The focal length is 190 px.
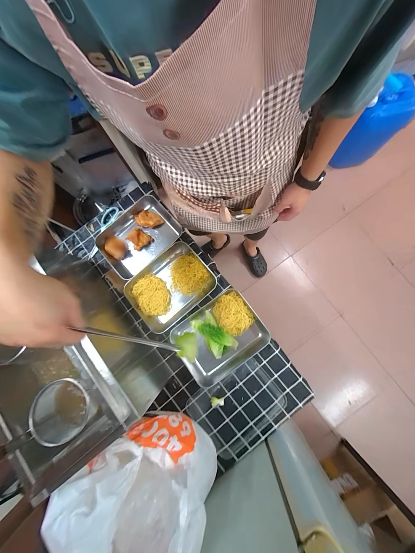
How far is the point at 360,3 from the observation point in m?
0.156

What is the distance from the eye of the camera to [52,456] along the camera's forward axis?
39.9 cm

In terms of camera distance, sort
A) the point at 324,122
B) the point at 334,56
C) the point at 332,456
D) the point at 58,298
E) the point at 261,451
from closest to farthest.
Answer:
the point at 334,56
the point at 58,298
the point at 324,122
the point at 261,451
the point at 332,456

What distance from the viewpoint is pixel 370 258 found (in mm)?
1332

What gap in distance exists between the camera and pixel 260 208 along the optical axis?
0.545 m

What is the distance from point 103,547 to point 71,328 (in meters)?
0.428

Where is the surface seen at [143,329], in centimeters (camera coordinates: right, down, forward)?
(-20.9, 17.3, 63.6)

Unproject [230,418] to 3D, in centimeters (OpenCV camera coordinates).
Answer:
(6.9, 42.0, 57.3)

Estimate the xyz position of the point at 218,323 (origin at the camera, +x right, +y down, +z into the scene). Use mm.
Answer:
(35, 145, 597)

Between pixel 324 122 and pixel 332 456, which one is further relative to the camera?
pixel 332 456

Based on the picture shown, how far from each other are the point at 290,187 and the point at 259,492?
2.592 ft

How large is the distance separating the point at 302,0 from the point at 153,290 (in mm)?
592

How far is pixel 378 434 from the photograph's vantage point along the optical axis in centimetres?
114.1

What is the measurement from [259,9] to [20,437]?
2.278 feet

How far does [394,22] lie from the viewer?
19.3 cm

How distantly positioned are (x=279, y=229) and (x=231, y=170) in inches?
43.64

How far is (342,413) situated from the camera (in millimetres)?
1173

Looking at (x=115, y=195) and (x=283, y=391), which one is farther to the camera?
(x=115, y=195)

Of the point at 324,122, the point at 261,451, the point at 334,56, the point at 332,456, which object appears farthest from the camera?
the point at 332,456

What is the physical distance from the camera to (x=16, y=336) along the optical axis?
0.231 meters

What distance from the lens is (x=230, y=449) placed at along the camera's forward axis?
56.1 cm

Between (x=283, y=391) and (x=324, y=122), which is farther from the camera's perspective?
(x=283, y=391)

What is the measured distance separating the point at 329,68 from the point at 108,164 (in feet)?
4.492
